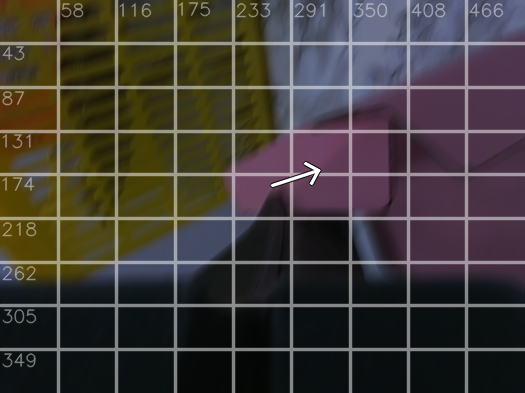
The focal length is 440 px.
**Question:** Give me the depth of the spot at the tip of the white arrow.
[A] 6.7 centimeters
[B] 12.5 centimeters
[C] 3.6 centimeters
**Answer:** B

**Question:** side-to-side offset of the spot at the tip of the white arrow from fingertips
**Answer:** 0.9 centimeters to the right

